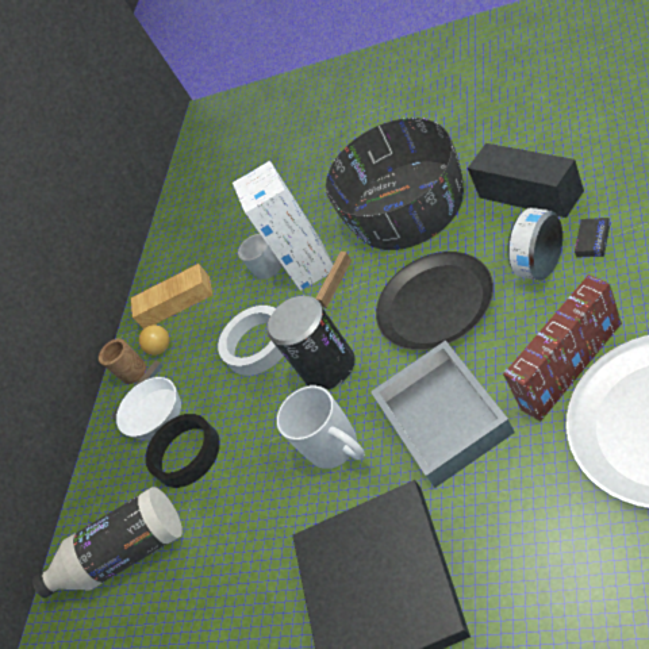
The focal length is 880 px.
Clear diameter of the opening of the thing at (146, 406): 9 cm
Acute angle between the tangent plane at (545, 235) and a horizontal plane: 90 deg
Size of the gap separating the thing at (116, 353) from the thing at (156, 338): 1 cm
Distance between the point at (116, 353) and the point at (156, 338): 7 cm
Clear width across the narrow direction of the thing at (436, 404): 9 cm
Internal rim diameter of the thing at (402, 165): 19 cm
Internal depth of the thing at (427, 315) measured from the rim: 1 cm
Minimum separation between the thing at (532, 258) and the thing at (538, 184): 4 cm
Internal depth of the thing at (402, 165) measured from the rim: 8 cm
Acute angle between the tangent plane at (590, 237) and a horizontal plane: 0 deg
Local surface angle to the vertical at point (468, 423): 90 deg
